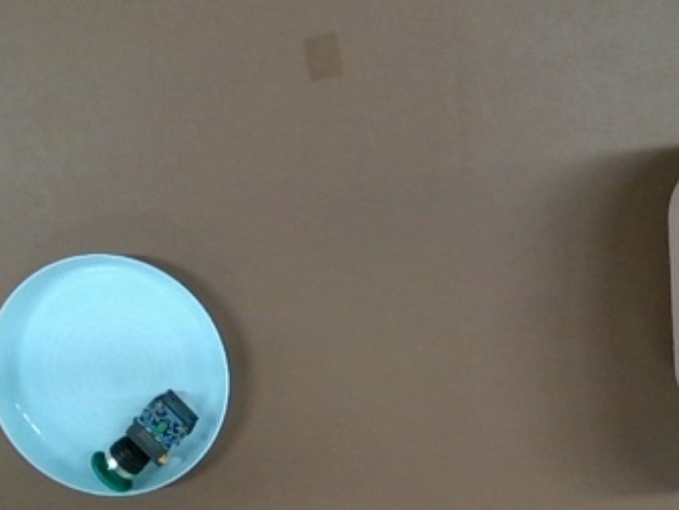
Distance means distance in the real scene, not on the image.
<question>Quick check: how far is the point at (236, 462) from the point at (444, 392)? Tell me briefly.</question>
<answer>Around 16.9 cm.</answer>
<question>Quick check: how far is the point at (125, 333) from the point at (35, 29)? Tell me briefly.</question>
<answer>Around 22.7 cm.</answer>
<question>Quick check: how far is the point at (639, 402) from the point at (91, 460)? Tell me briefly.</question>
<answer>Around 41.9 cm.</answer>
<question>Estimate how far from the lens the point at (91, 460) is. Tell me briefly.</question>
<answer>59.4 cm from the camera.</answer>
